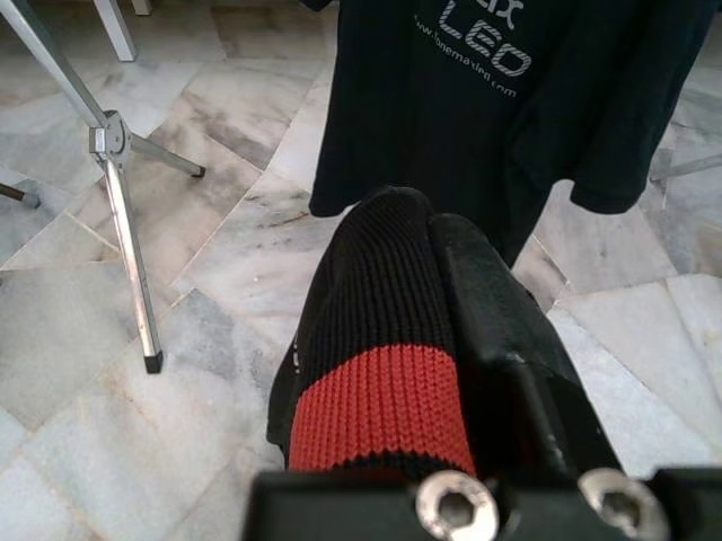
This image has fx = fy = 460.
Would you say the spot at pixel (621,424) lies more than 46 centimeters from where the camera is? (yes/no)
yes
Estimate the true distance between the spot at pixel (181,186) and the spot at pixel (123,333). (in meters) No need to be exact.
It comes to 0.35 meters.
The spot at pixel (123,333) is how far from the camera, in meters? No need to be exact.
I'd say 0.78 meters.
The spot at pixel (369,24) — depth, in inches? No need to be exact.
I'd say 19 inches.
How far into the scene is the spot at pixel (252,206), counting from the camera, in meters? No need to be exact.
Roughly 0.95 meters.
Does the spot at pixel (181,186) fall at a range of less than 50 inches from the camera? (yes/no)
yes
